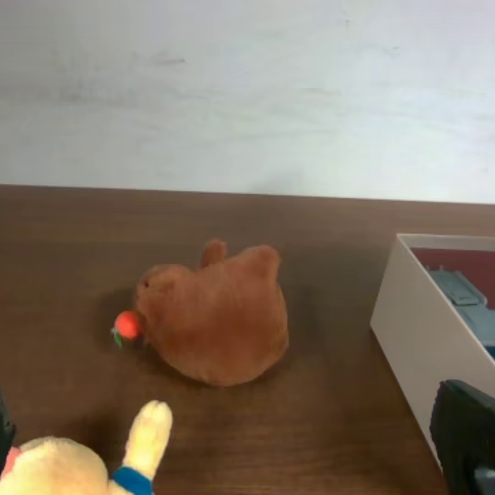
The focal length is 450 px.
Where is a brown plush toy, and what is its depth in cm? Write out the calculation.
Location: (213, 318)
Endpoints: (152, 268), (287, 344)
Apparent size = sqrt((287 - 152)**2 + (344 - 268)**2) = 155 px
Physical size ~ 11.1 cm
Depth = focal length * physical size / apparent size = 450 * 11.1 / 155 = 32.2 cm
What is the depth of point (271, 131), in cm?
59.0
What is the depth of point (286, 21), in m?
0.526
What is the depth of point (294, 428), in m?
0.296
